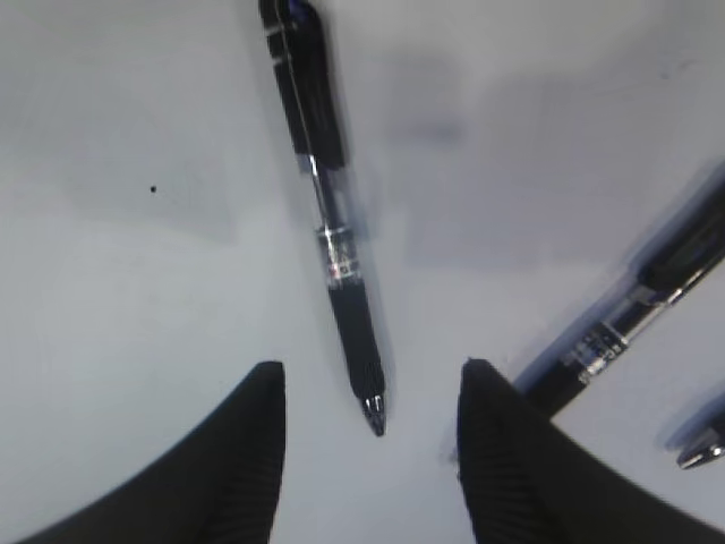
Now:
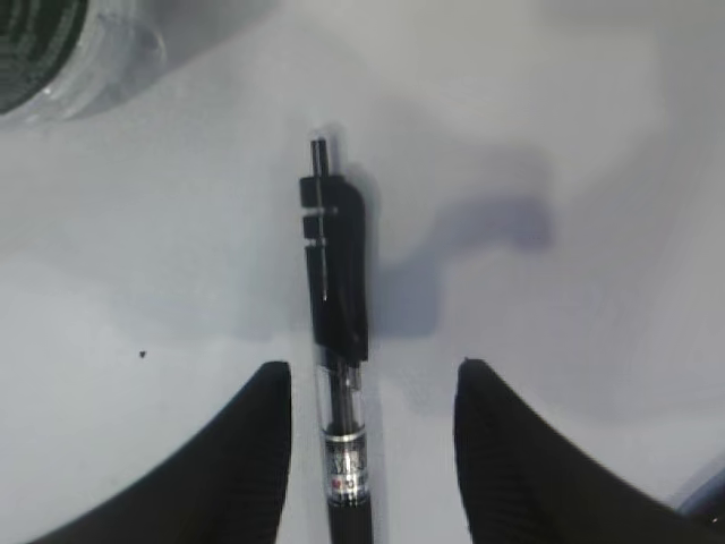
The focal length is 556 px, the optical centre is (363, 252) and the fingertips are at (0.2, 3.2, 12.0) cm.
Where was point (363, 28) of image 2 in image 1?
out of view
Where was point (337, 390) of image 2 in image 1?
[321, 191]
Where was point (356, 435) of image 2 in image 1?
[343, 229]
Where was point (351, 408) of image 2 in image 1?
[336, 206]
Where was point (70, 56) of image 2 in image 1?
out of view
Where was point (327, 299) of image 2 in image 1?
[302, 109]
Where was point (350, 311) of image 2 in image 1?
[322, 121]
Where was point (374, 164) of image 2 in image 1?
out of view
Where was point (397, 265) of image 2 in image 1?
[363, 88]
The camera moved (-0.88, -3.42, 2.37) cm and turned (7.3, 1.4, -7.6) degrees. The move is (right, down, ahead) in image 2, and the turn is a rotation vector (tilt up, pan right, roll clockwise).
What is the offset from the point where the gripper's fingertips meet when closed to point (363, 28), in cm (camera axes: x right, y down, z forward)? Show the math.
Match in image 1: out of view, so can't triangulate
Estimated depth ~ 14.1 cm
Right of the camera = (x - centre x) * depth / focal length = (363 - 363) * 14.1 / 556 = 0.0 cm
Down from the camera = (y - centre y) * depth / focal length = (28 - 252) * 14.1 / 556 = -5.7 cm
Offset = (right, down, depth) - fingertips = (0.0, -5.7, 14.1) - (0.2, 3.2, 12.0) = (-0.2, -8.9, 2.1) cm
Between the fingers? no
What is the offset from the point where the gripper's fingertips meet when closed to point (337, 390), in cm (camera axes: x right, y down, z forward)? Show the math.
Match in image 1: (321, 191)
Lens distortion: small
With the camera's turn undone = (321, 191) rotated by (-7.3, -1.4, 7.6) degrees = (311, 256)
Disparity in y = 256 - 390 = -134 px
Pixels from centre = 256 - 252 = 4 px
Depth = (focal length * move down - pixels from centre * move ahead) / disparity = (556 * (-3.42) - 4 * 2.37) / (-134) = (-1901.52 - 9.48) / (-134) = -1911 / (-134) = 14.3 cm
Right of the camera = (x - centre x) * depth / focal length = (337 - 363) * 14.3 / 556 = -0.7 cm
Down from the camera = (y - centre y) * depth / focal length = (390 - 252) * 14.3 / 556 = 3.5 cm
Offset = (right, down, depth) - fingertips = (-0.7, 3.5, 14.3) - (0.2, 3.2, 12.0) = (-0.9, 0.3, 2.3) cm
Between the fingers? no
